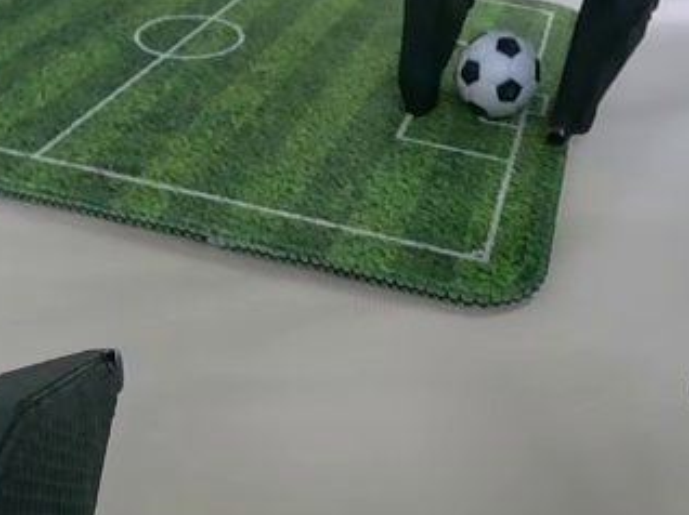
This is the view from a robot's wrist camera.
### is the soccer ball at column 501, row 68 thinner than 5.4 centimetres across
Yes

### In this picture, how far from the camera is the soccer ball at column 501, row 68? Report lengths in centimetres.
22.8 centimetres

